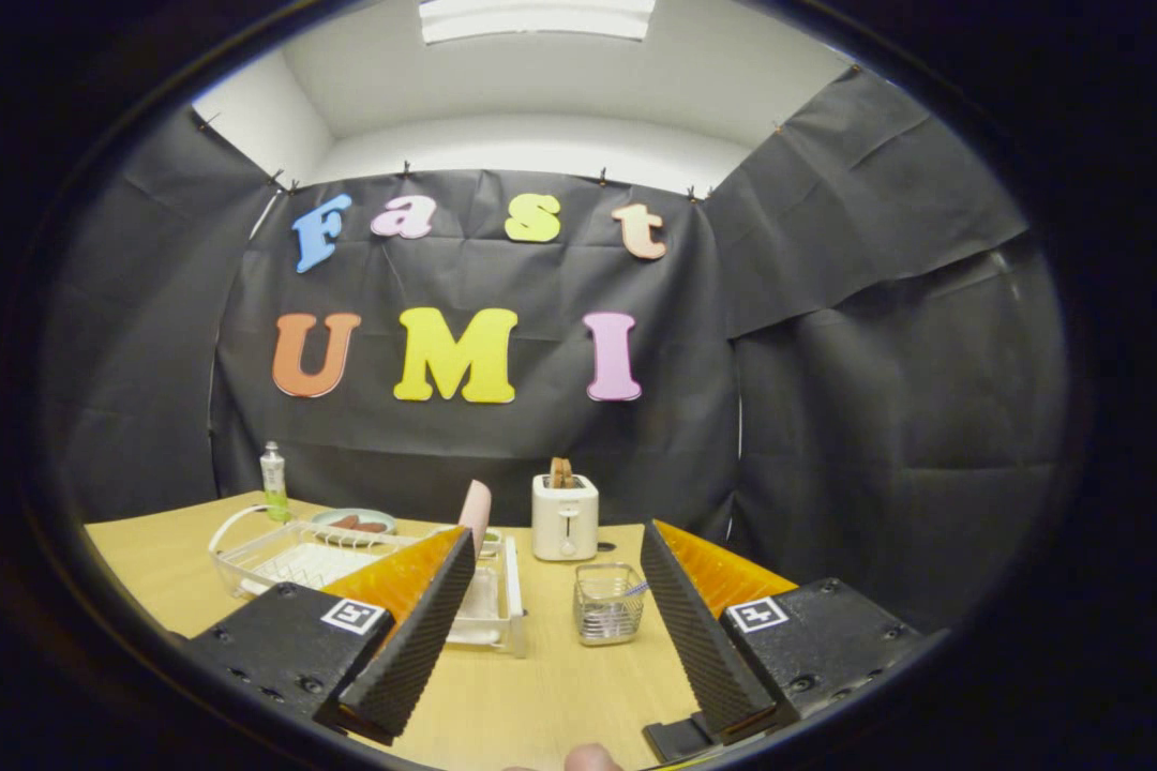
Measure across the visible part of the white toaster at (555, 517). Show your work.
Actual size: about 12.0 cm
Edge pixels: (531, 517), (597, 519)
Apparent size = sqrt((597 - 531)^2 + (519 - 517)^2) = 66 px
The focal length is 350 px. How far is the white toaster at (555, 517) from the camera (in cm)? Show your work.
Distance from the camera = focal length * actual size / apparent size = 350 * 12.0 / 66 = 63.6 cm
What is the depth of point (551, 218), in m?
1.04
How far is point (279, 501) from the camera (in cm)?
55.1
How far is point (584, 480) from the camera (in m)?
0.68
